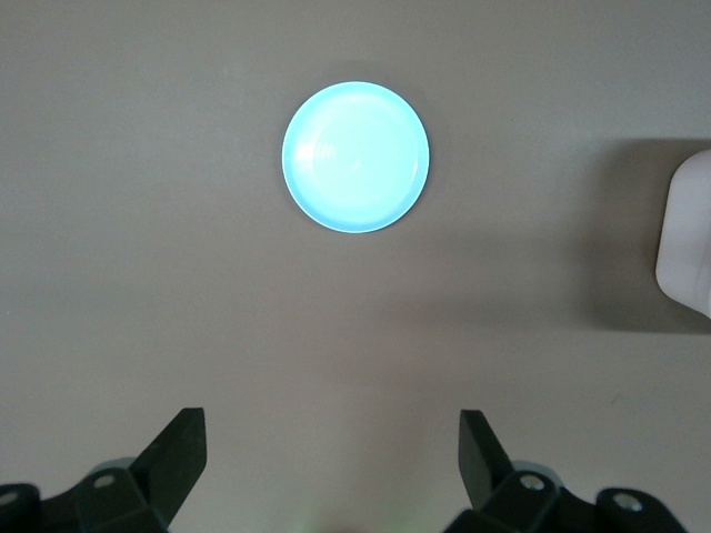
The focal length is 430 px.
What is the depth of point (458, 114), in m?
0.545
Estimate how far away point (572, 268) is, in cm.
58.0
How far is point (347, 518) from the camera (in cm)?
66.5
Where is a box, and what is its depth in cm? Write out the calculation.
Location: (689, 233)
Opposite edges: (682, 163), (682, 304)
Span in pixels = 304 - 163 = 141 px
Actual span ≈ 17.5 cm
Distance from the camera = focal length × actual span / span in pixels = 430 × 17.5 / 141 = 53.4 cm
